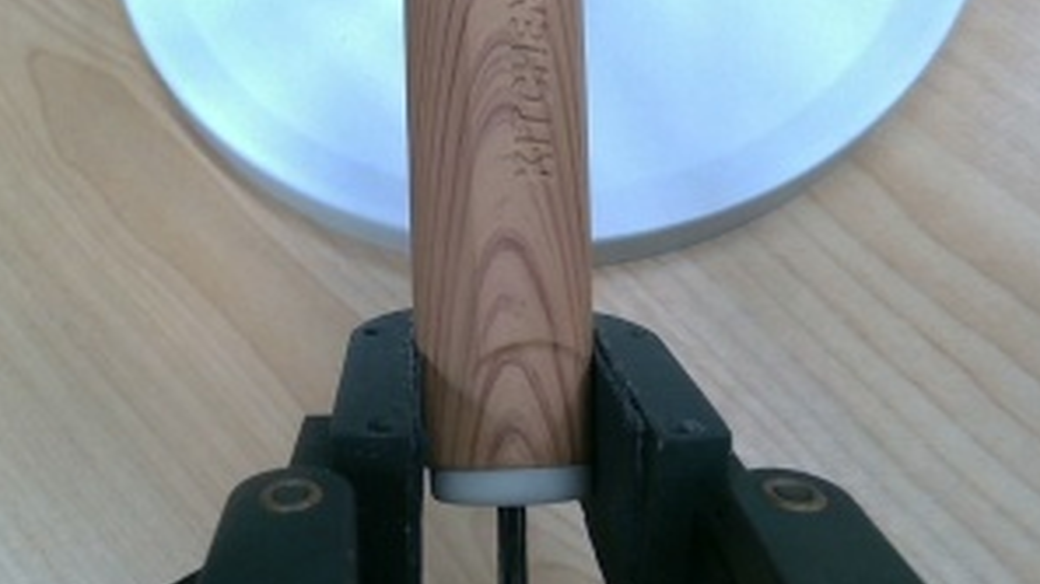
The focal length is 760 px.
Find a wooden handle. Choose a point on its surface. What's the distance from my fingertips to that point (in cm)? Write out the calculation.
Where the fingertips would meet: at (513, 397), depth: about 11.2 cm
Wooden handle: at (498, 152), depth: about 9.0 cm
Ahead = object depth - fingertip depth = 9.0 - 11.2 = -2.2 cm
Right of the fingertips: about -0.3 cm
Down from the fingertips: about -3.0 cm
Straight-line distance = sqrt(ahead^2 + right^2 + down^2) = sqrt((-2.2)^2 + (-0.3)^2 + (-3.0)^2) = 3.7 cm
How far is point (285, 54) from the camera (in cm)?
17.3
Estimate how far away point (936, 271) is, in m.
0.16
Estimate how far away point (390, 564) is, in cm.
7.8
